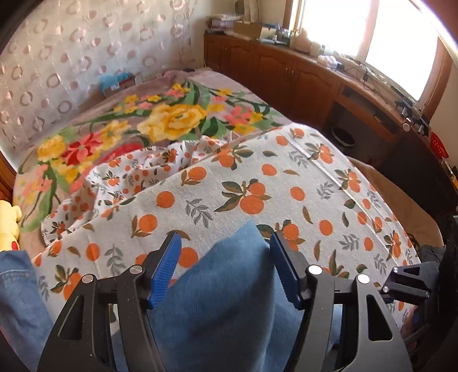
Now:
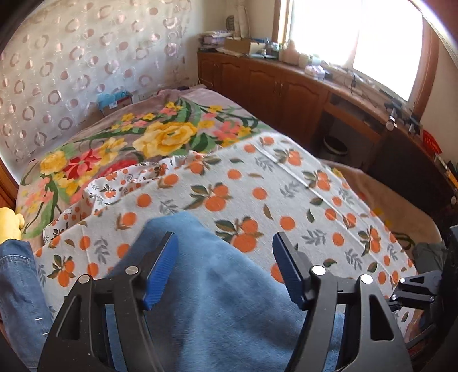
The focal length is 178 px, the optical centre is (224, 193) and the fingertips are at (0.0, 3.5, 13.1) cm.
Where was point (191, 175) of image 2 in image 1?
[221, 169]
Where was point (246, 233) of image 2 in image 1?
[288, 240]
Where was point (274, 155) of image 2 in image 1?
[306, 149]
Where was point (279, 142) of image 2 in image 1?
[309, 135]
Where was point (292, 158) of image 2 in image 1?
[323, 154]
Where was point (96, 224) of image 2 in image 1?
[105, 229]
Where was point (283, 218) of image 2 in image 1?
[322, 221]
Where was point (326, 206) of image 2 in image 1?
[358, 209]
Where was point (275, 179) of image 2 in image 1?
[310, 177]
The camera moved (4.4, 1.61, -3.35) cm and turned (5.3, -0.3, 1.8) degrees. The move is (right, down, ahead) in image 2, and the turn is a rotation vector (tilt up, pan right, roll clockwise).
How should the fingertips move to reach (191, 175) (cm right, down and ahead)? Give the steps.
Match in image 1: (221, 169)
Lens distortion: small
With the camera's turn undone = (221, 169) rotated by (-5.3, 0.3, -1.8) degrees = (221, 186)
Parallax in x = 221 - 191 = 30 px
Pixels from centre = 221 - 224 = -3 px
Depth = (focal length · move right - pixels from centre · move ahead) / parallax = (178 · 4.4 - (-3) · (-3.35)) / 30 = (783.2 - 10.05) / 30 = 773.15 / 30 = 25.8 cm
Right of the camera = (x - centre x) · depth / focal length = (191 - 224) · 25.8 / 178 = -4.8 cm
Down from the camera = (y - centre y) · depth / focal length = (175 - 193) · 25.8 / 178 = -2.6 cm
Offset = (right, down, depth) - fingertips = (-4.8, -2.6, 25.8) - (0.0, 3.5, 13.1) = (-4.8, -6.1, 12.7) cm
Between the fingers? no
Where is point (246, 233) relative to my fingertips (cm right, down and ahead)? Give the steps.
Match in image 1: (288, 240)
Lens distortion: too large to triangulate
Estimated depth ≈ 20.2 cm
Right of the camera ≈ 2.5 cm
Down from the camera ≈ 4.8 cm
Offset = (right, down, depth) - fingertips = (2.5, 4.8, 20.2) - (0.0, 3.5, 13.1) = (2.5, 1.3, 7.1) cm
Between the fingers? no
